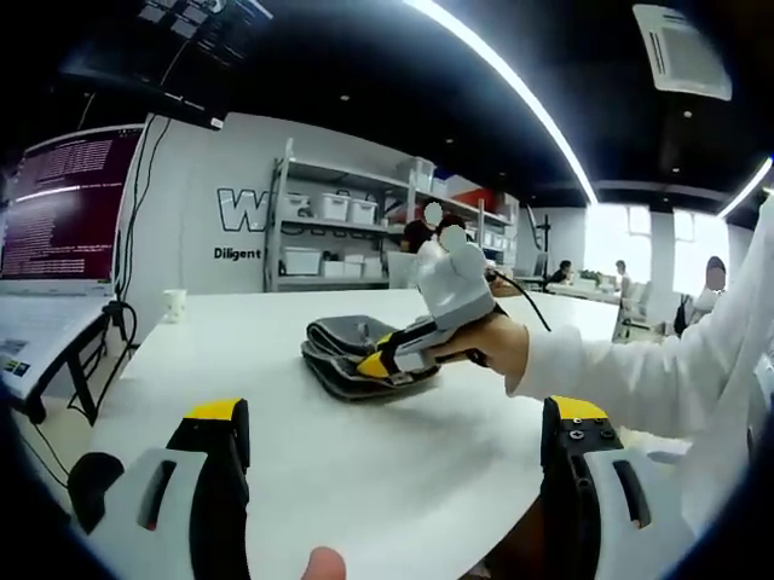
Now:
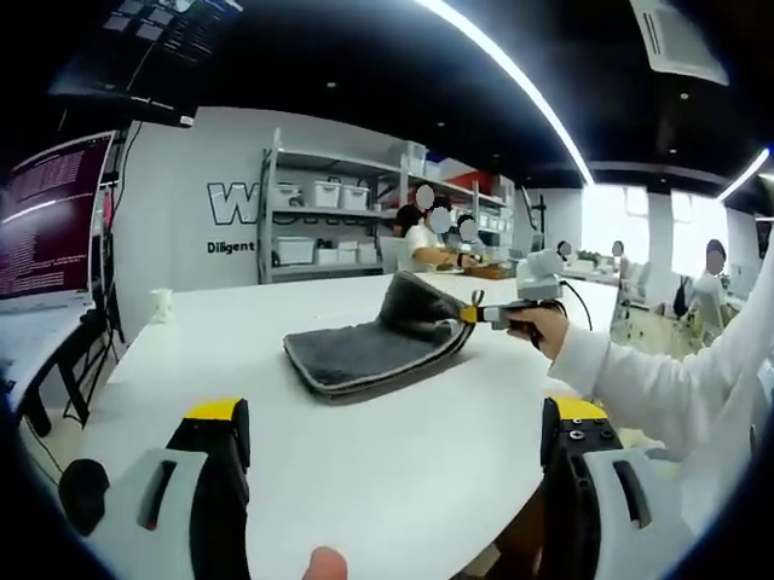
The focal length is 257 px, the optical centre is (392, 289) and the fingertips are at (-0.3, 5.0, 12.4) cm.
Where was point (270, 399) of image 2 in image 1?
[274, 401]
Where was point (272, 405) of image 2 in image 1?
[276, 407]
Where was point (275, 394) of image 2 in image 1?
[281, 396]
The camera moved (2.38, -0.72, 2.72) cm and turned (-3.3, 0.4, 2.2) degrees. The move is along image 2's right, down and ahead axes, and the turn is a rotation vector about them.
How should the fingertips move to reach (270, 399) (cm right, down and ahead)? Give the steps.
Same point in image 1: (274, 401)
Lens distortion: too large to triangulate
Estimated depth ≈ 27.7 cm
Right of the camera ≈ -15.4 cm
Down from the camera ≈ 13.9 cm
Offset = (right, down, depth) - fingertips = (-15.4, 13.9, 27.7) - (-0.3, 5.0, 12.4) = (-15.1, 8.9, 15.3) cm
Between the fingers? no
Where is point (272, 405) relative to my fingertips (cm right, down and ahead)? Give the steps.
Same point in image 1: (276, 407)
Lens distortion: too large to triangulate
Estimated depth ≈ 26.6 cm
Right of the camera ≈ -14.6 cm
Down from the camera ≈ 14.2 cm
Offset = (right, down, depth) - fingertips = (-14.6, 14.2, 26.6) - (-0.3, 5.0, 12.4) = (-14.3, 9.2, 14.2) cm
Between the fingers? no
